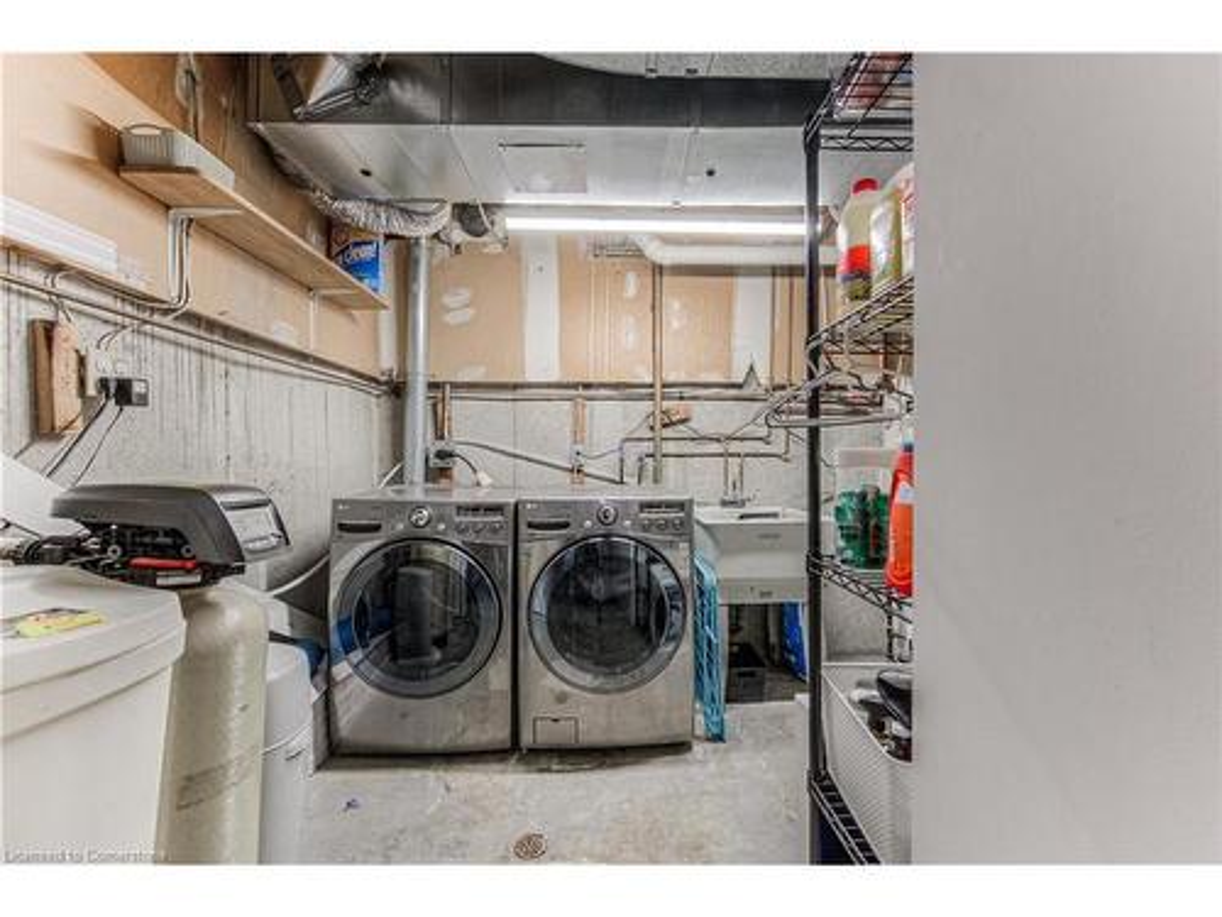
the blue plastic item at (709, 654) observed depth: 2.745 metres
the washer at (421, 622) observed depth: 2.476 metres
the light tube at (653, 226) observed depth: 2.923 metres
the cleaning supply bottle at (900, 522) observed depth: 1.355 metres
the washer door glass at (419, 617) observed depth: 2.474 metres
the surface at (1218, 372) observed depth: 0.831 metres
